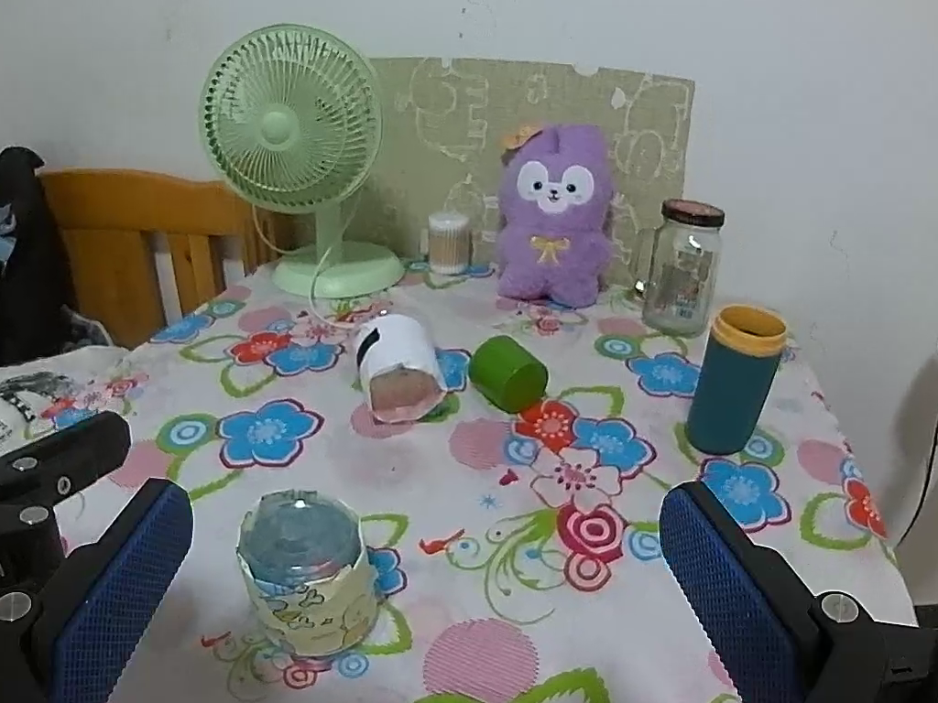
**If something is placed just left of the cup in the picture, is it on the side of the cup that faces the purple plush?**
yes

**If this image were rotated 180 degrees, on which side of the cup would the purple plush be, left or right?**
right

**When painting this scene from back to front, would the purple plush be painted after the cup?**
no

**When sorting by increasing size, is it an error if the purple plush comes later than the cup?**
no

